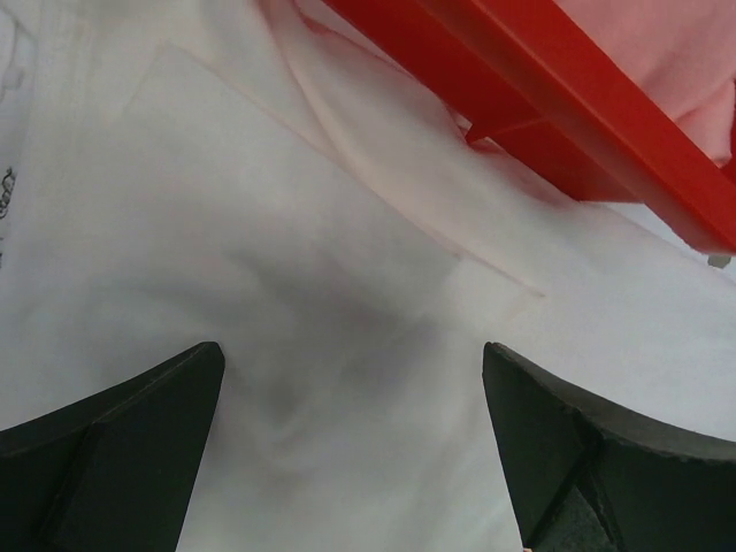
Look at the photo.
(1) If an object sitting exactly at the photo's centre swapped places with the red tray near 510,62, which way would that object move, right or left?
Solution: right
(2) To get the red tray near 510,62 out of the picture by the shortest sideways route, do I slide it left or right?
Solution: right
